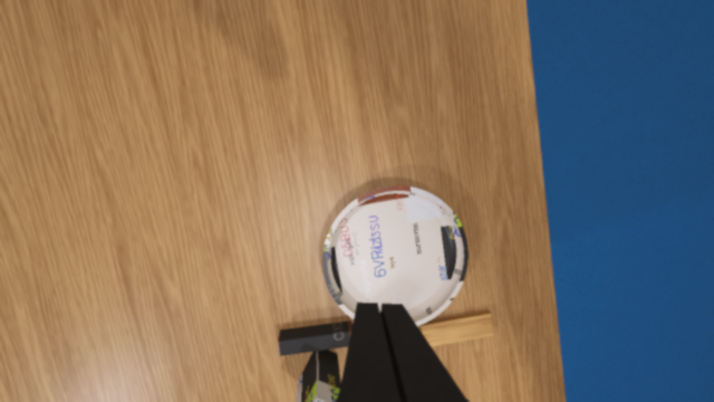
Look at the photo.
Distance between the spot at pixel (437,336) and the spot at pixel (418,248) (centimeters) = 8.7
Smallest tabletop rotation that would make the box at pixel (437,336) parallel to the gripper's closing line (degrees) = 10
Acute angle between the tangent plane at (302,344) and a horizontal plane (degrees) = 1
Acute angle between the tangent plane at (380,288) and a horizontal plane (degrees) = 0
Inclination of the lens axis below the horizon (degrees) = 80
